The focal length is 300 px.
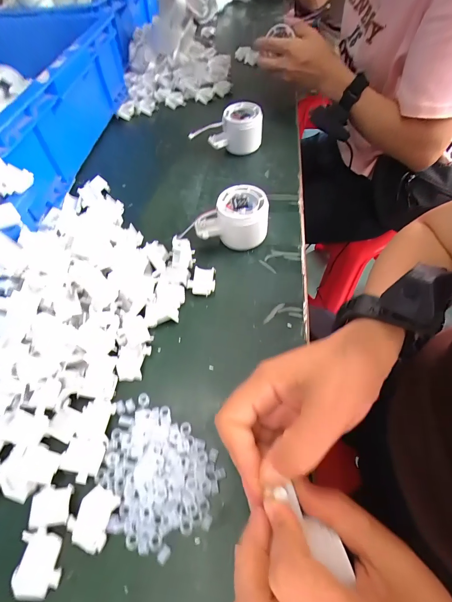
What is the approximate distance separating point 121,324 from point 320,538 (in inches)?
8.87

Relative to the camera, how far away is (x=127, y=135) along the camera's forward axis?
1.743 ft

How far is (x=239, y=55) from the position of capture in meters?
0.667

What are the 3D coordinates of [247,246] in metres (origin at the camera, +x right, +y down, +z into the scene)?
(0.026, -0.066, 0.359)

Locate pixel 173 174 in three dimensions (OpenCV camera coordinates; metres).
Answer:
(-0.073, -0.176, 0.414)

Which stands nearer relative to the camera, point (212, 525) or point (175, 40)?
point (212, 525)

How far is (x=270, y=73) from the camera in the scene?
532mm

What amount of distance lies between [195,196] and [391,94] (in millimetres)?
437

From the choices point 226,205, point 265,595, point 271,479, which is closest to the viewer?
point 265,595

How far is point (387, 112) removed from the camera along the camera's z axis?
496mm

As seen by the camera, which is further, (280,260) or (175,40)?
(175,40)

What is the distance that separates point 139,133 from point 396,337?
0.539 metres

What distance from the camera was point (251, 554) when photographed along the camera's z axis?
0.149 metres

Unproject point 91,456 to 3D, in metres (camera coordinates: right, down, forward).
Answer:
(-0.106, 0.123, 0.234)

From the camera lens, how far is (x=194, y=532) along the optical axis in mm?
209

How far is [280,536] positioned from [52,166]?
0.461m

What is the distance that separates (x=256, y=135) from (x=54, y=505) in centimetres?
49.1

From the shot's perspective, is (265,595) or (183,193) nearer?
(265,595)

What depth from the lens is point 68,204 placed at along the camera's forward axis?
39.5 cm

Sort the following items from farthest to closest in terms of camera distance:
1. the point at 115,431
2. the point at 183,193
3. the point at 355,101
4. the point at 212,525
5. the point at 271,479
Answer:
the point at 355,101 > the point at 183,193 > the point at 115,431 > the point at 212,525 > the point at 271,479

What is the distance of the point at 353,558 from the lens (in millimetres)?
159

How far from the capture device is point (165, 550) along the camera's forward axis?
0.202m

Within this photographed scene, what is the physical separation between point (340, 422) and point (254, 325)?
141 mm
